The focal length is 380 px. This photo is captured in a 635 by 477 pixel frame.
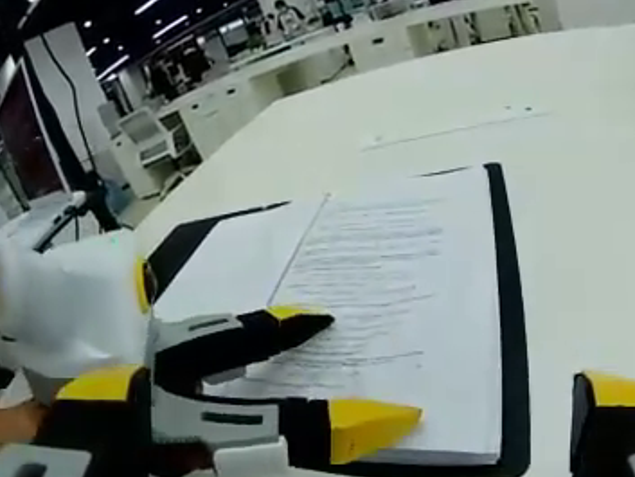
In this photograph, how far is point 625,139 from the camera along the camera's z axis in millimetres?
303

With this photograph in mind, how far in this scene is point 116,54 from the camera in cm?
487.7

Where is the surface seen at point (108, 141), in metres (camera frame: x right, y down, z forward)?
(-2.160, -0.949, 3.388)

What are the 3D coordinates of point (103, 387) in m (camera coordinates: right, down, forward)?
(-0.059, 0.041, 0.086)

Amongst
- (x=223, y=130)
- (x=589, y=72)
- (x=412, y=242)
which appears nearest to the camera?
(x=412, y=242)

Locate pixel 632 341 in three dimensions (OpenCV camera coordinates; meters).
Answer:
(0.180, 0.064, 0.159)

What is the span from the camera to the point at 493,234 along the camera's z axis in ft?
0.911

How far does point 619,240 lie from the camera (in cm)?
21.8

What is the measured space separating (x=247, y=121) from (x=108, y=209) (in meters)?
2.124

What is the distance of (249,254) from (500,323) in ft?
0.901

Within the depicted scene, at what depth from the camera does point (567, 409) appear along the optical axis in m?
0.153

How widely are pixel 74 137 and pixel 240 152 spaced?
421.5cm

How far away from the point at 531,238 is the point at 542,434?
0.163 m

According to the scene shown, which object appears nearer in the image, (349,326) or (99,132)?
(349,326)

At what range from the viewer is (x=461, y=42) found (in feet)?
13.051

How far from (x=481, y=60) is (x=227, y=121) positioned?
228.6cm

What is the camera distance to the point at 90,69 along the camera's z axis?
4.070 meters

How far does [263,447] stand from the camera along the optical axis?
139 millimetres

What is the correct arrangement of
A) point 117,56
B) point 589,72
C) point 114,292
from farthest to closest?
point 117,56, point 589,72, point 114,292

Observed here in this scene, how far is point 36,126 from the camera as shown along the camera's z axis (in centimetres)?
45.5

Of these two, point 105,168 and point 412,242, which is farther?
point 105,168

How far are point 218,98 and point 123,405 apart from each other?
9.469 ft
